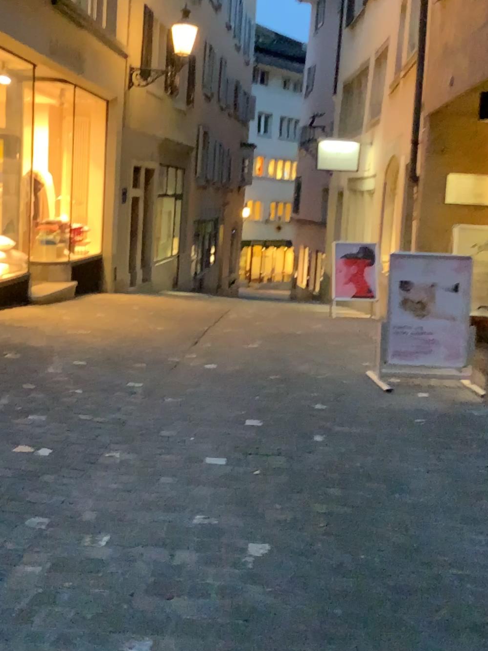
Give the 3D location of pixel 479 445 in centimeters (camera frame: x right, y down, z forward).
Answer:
(128, 65, 434)

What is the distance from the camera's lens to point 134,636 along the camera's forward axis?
231 cm

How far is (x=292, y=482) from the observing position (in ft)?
11.9

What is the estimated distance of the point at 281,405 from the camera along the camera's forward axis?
198 inches

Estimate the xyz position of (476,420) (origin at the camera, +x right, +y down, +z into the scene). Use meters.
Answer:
(1.41, 0.57, 4.86)

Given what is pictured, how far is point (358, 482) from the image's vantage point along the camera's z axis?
3673mm

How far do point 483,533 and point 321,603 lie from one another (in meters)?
0.94

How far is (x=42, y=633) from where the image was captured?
230 cm

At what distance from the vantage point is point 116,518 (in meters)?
3.11

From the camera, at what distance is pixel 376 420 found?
4.78 metres

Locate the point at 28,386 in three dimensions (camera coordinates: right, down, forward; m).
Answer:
(-1.36, 0.39, 4.92)

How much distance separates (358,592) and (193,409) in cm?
230

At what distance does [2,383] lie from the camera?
4.94m

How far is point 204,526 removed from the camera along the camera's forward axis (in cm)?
309

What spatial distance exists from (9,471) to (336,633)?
1756mm
